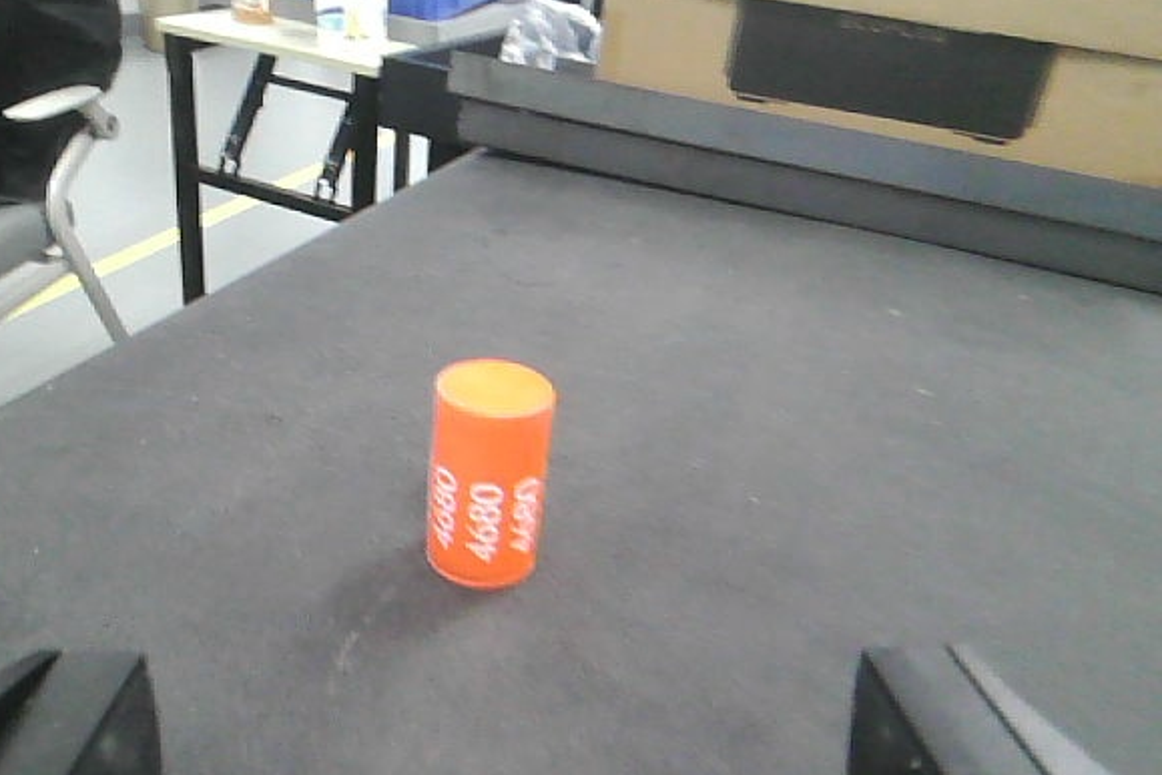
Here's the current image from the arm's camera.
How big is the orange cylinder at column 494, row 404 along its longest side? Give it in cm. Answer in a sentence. Along its longest axis, the orange cylinder at column 494, row 404 measures 9cm.
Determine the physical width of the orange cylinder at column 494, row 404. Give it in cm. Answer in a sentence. The real-world width of the orange cylinder at column 494, row 404 is close to 4cm.
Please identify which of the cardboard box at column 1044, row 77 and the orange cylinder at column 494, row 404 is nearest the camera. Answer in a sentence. Weighing the cardboard box at column 1044, row 77 against the orange cylinder at column 494, row 404 for camera distance, the nearer is the orange cylinder.
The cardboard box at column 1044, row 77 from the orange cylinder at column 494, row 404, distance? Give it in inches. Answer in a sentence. Measured in 3D, the distance from the cardboard box at column 1044, row 77 to the orange cylinder at column 494, row 404 is 25in.
